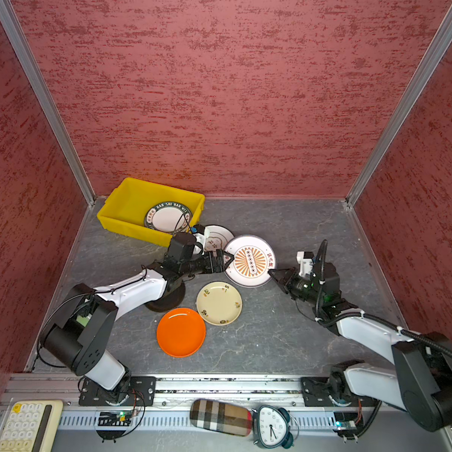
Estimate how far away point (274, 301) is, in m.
0.932
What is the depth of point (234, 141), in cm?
105.3
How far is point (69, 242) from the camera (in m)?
1.117
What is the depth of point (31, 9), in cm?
74.7
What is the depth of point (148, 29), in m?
0.771
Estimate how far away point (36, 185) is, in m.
0.890
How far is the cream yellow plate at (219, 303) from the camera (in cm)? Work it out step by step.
Real span ≈ 15.5 cm
Endpoints: (196, 303), (242, 303)
Span in pixels = 242 − 196 = 46 px
Focal length ≈ 270 px
Distance from the camera = focal length × real span / span in pixels = 270 × 15.5 / 46 = 91.0 cm
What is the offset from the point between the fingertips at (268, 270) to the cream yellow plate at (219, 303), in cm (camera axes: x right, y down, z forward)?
-15.9, 11.5, 3.6
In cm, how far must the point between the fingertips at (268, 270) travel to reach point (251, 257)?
7.1
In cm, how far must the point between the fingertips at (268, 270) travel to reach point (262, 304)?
13.3
